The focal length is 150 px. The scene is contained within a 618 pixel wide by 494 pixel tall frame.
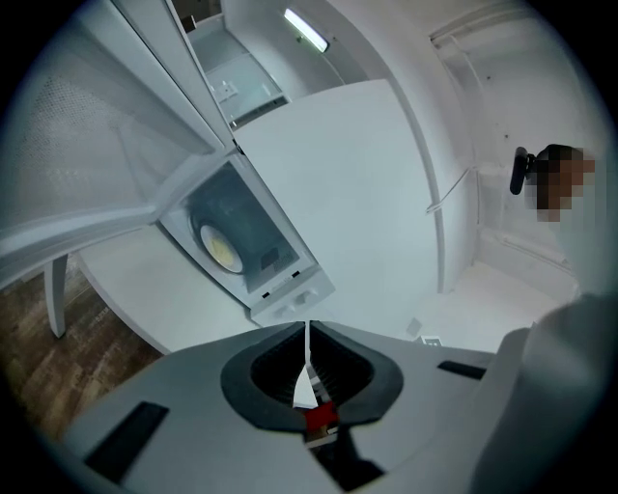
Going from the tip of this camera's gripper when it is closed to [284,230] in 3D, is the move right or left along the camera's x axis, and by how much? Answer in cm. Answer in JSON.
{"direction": "left", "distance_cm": 6.8}

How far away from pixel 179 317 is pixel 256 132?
0.799m

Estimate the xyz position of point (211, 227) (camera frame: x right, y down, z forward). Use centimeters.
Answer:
(-29.3, -6.9, 39.3)

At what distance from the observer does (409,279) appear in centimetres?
126.2

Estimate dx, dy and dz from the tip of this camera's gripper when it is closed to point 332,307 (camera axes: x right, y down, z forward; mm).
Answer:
(173, 387, 959)

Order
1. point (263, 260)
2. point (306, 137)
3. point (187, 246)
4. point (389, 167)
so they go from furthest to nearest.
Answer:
point (389, 167), point (306, 137), point (263, 260), point (187, 246)

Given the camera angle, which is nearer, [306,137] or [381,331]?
[306,137]

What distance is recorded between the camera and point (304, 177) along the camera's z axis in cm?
72.0

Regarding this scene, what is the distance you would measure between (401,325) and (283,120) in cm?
226.7

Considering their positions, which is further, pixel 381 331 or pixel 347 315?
pixel 381 331

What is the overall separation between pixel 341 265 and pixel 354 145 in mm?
761

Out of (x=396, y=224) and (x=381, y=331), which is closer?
(x=396, y=224)

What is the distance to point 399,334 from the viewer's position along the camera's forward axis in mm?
1614

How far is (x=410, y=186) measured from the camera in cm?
93.0

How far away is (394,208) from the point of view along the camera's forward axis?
0.946 meters

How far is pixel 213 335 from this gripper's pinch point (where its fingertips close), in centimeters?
29.2

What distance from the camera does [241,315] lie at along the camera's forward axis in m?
0.390

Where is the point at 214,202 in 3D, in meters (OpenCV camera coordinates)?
(-0.368, -0.187, 0.500)

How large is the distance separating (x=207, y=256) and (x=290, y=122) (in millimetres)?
744

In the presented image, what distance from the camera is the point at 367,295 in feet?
3.742

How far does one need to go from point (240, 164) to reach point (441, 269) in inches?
82.68

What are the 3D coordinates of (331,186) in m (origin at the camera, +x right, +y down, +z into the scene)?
(0.127, -0.355, 0.777)

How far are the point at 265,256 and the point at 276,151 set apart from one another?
1.719 feet

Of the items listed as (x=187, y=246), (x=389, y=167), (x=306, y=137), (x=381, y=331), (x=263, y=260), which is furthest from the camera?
(x=381, y=331)

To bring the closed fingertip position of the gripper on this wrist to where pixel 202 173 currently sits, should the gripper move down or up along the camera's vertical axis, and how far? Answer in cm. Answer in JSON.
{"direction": "up", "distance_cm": 21.2}

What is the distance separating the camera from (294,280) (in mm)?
409

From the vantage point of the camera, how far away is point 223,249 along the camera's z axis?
377mm
